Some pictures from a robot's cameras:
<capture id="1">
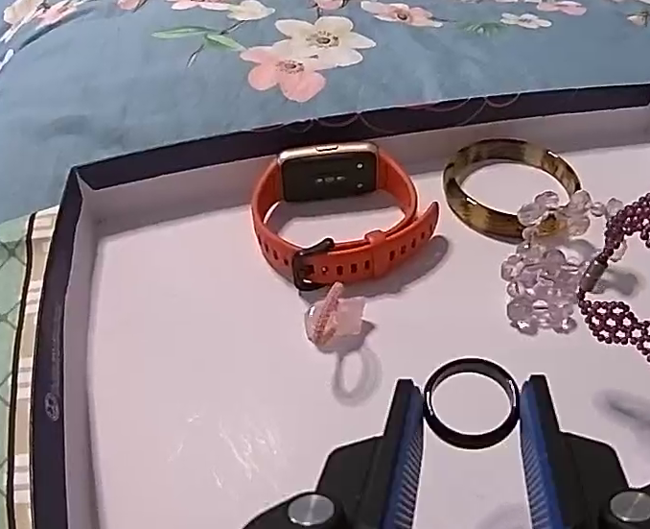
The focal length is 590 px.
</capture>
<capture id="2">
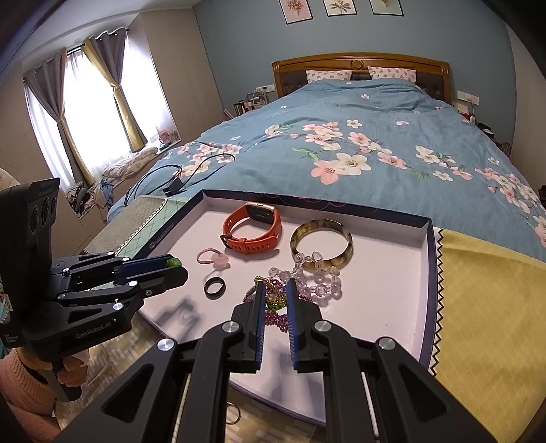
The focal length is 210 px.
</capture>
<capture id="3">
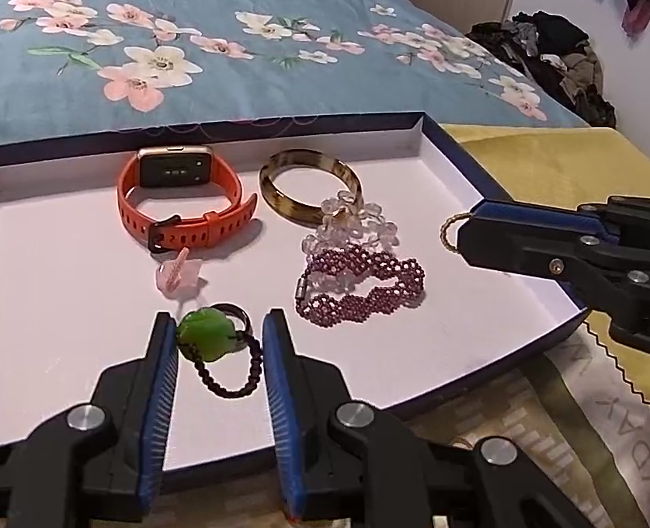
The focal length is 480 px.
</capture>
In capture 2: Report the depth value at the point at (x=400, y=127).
67.8cm

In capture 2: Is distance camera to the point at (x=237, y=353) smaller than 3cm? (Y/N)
N

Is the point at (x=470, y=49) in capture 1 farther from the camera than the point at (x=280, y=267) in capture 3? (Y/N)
Y

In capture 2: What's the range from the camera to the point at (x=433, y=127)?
65.4cm

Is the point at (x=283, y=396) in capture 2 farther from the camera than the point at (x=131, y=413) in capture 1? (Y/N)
N

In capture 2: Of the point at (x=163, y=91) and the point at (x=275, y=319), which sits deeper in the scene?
the point at (x=163, y=91)

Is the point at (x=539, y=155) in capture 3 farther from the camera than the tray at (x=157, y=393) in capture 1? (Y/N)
Y

